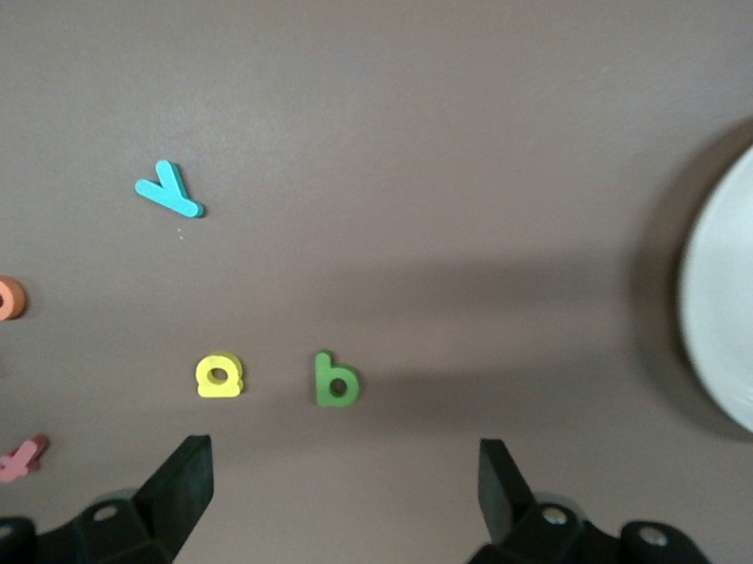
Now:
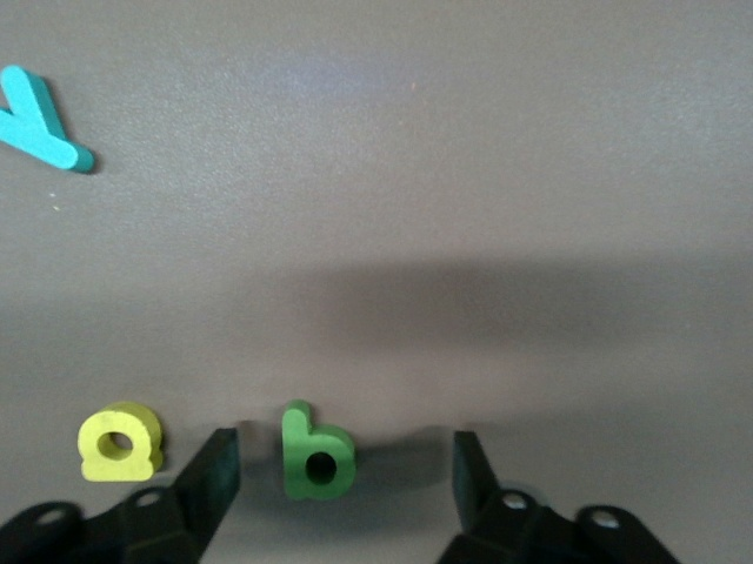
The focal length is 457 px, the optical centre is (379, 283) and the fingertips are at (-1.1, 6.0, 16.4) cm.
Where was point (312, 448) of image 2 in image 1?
[332, 376]
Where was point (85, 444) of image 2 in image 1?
[200, 375]
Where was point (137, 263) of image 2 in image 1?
[228, 269]
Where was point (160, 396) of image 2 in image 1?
[242, 347]
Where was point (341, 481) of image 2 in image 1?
[351, 395]
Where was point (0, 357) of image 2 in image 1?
[147, 325]
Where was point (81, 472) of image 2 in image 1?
[198, 392]
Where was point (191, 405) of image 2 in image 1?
[261, 352]
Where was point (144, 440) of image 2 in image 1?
[234, 372]
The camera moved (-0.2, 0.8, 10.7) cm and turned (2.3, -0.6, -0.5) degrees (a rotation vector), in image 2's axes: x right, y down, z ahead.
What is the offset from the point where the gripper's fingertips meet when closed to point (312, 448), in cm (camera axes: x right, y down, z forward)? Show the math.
In image 1: (332, 376)
Lens distortion: small
With the camera's turn undone = (332, 376) rotated by (-2.3, 0.6, 0.5) degrees = (336, 395)
Disparity in y = 395 - 448 = -53 px
Pixels from centre = 395 - 283 = 112 px
Depth = (focal length * move down - pixels from centre * move ahead) / disparity = (457 * 0.8 - 112 * 10.7) / (-53) = (365.6 - 1198.4) / (-53) = -832.8 / (-53) = 15.7 cm
Right of the camera = (x - centre x) * depth / focal length = (312 - 379) * 15.7 / 457 = -2.3 cm
Down from the camera = (y - centre y) * depth / focal length = (448 - 283) * 15.7 / 457 = 5.7 cm
From the fingertips = (right, down, depth) - fingertips = (-2.3, 5.7, 15.7) - (-1.1, 6.0, 16.4) = (-1.2, -0.3, -0.7) cm
Would the fingertips close on that exact spot? yes
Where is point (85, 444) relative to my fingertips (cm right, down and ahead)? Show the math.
In image 1: (200, 375)
Lens distortion: small
With the camera's turn undone = (200, 375) rotated by (-2.3, 0.6, 0.5) degrees = (203, 392)
Disparity in x = 203 - 85 = 118 px
Pixels from centre = 203 - 379 = -176 px
Depth = (focal length * move right - pixels from centre * move ahead) / disparity = (457 * (-0.2) - (-176) * 10.7) / 118 = (-91.4 - (-1883.2)) / 118 = 1791.8 / 118 = 15.2 cm
Right of the camera = (x - centre x) * depth / focal length = (85 - 379) * 15.2 / 457 = -9.8 cm
Down from the camera = (y - centre y) * depth / focal length = (444 - 283) * 15.2 / 457 = 5.4 cm
From the fingertips = (right, down, depth) - fingertips = (-9.8, 5.4, 15.2) - (-1.1, 6.0, 16.4) = (-8.7, -0.6, -1.2) cm
Would the fingertips close on that exact spot? no
